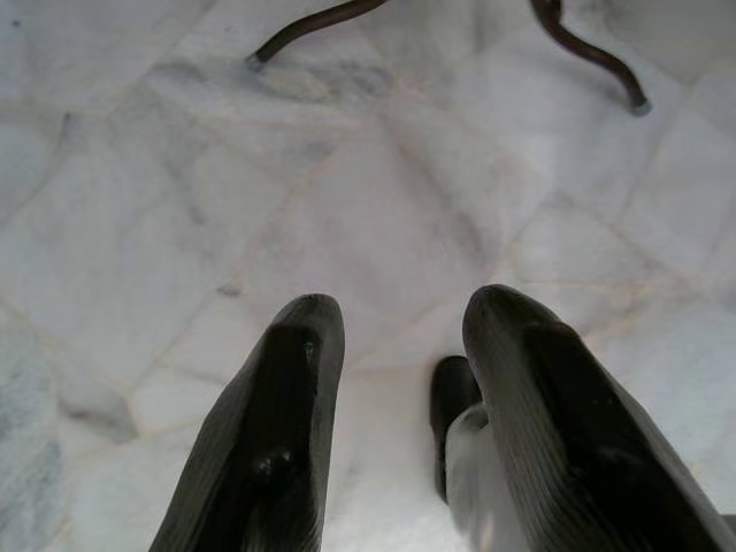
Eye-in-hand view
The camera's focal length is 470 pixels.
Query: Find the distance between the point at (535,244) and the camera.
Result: 28.4 inches
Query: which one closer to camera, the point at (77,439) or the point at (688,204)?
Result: the point at (77,439)
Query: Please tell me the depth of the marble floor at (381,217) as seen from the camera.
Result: 28.5 inches
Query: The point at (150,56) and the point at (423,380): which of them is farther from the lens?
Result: the point at (150,56)
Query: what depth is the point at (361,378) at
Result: 26.6 inches
